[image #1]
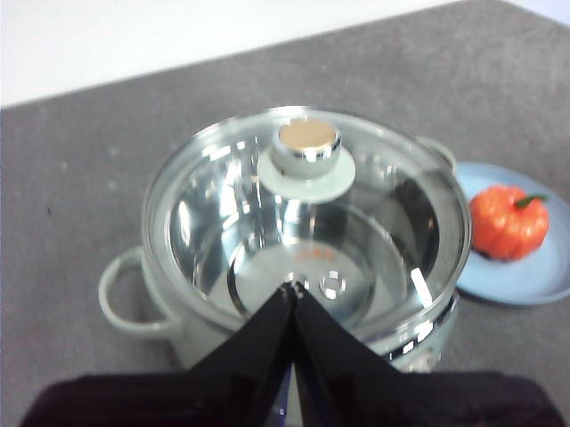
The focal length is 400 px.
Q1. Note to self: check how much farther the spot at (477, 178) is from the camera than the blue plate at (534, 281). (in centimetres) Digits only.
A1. 10.3

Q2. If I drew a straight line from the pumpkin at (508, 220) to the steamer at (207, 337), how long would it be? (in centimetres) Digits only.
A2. 31.4

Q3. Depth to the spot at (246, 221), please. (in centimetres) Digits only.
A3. 39.4

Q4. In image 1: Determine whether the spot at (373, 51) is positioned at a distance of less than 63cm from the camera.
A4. No

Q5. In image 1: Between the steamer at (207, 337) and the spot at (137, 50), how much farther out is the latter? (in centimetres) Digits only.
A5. 43.0

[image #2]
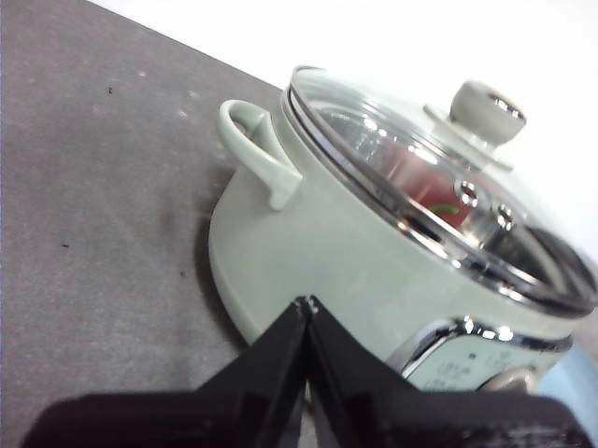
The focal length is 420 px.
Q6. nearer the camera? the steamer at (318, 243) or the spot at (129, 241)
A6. steamer at (318, 243)

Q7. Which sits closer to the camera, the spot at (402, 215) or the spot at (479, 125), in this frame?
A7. spot at (402, 215)

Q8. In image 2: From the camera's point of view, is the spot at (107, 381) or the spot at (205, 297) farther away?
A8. spot at (205, 297)

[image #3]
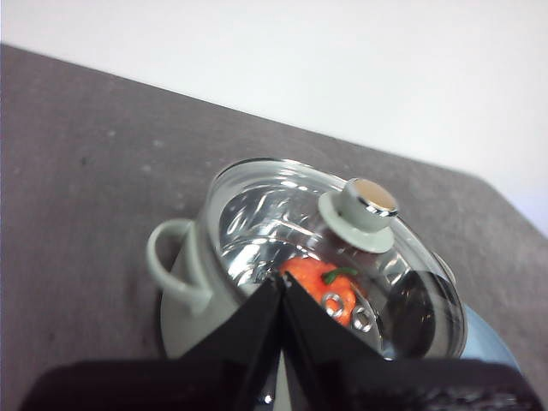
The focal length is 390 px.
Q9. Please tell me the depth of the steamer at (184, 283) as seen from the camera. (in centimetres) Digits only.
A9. 26.0

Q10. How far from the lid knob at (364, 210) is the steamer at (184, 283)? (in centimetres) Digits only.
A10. 13.8

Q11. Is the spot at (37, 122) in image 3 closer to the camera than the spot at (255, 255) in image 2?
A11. No

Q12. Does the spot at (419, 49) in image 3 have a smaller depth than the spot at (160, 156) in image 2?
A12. No

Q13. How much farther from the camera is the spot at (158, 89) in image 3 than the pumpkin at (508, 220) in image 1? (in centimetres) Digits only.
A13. 32.2

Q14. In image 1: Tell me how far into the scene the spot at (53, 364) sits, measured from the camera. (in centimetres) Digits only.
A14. 35.9

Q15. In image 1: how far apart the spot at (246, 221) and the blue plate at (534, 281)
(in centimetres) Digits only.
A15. 29.8

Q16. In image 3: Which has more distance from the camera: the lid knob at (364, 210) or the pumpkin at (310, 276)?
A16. pumpkin

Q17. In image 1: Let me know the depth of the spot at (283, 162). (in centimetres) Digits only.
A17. 26.4

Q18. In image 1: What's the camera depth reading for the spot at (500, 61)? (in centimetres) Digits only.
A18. 75.8

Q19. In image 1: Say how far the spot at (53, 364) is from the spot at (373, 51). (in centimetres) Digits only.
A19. 72.5

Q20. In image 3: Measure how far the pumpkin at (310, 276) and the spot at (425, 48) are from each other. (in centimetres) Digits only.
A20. 65.3

